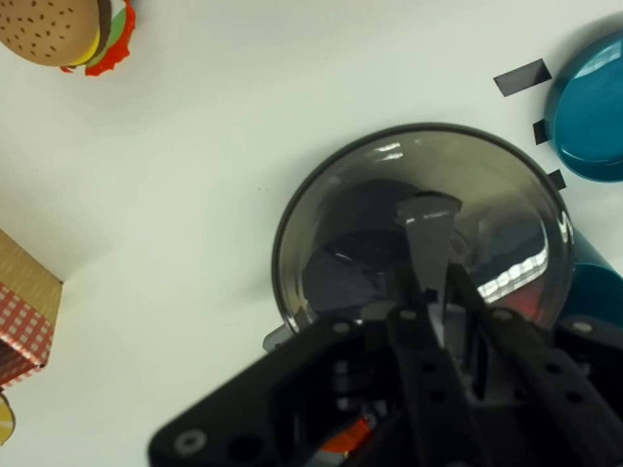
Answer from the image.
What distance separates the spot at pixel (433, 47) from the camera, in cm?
34.2 cm
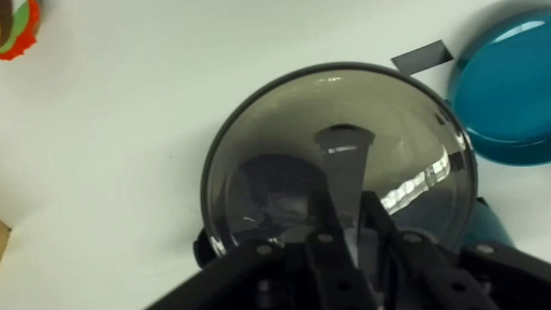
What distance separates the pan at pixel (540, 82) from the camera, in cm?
32.4 cm
